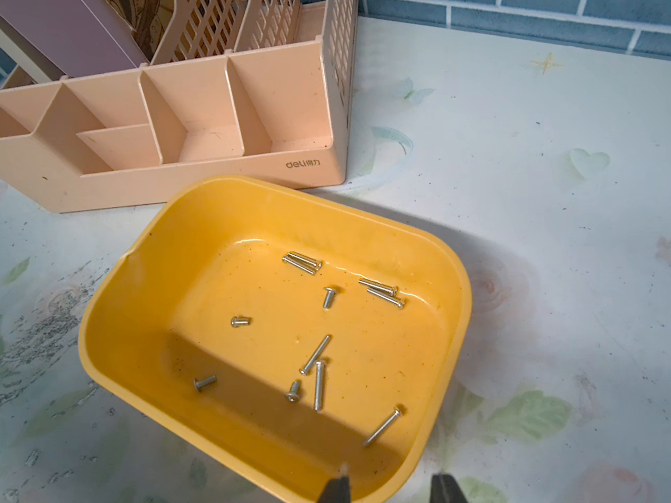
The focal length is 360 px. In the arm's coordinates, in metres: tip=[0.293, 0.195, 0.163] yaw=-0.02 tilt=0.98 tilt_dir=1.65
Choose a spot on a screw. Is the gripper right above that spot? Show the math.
Screw: pixel (398, 411)
Spot straight below the gripper: (417, 497)
Offset right in the picture ~ -0.010 m
Offset up in the picture ~ 0.049 m
Picture right, in the arm's axes = (cos(yaw), sin(yaw)) = (cos(-0.02), sin(-0.02)) = (1.000, -0.020)
Picture up, in the arm's axes = (-sin(yaw), cos(yaw)) = (0.020, 1.000)
Move = offset right * picture right + offset up * picture up = -0.010 * (1.000, -0.020) + 0.049 * (0.020, 1.000) = (-0.009, 0.049) m
New position = tip + move = (0.293, 0.195) + (-0.009, 0.049) = (0.284, 0.244) m
Distance to move = sqrt((-0.009)**2 + 0.049**2) = 0.050 m
Lined up (within 0.02 m)? 0.050 >= 0.02, so no
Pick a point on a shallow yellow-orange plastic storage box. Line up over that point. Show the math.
Shallow yellow-orange plastic storage box: pixel (202, 270)
Spot straight below the gripper: (417, 497)
Offset right in the picture ~ -0.186 m
Offset up in the picture ~ 0.166 m
Picture right, in the arm's axes = (cos(yaw), sin(yaw)) = (cos(-0.02), sin(-0.02)) = (1.000, -0.020)
Picture up, in the arm's axes = (-sin(yaw), cos(yaw)) = (0.020, 1.000)
Move = offset right * picture right + offset up * picture up = -0.186 * (1.000, -0.020) + 0.166 * (0.020, 1.000) = (-0.183, 0.170) m
New position = tip + move = (0.293, 0.195) + (-0.183, 0.170) = (0.110, 0.365) m
Distance to move = sqrt((-0.183)**2 + 0.170**2) = 0.250 m
Lined up before the move (within 0.02 m)? 0.250 >= 0.02, so no
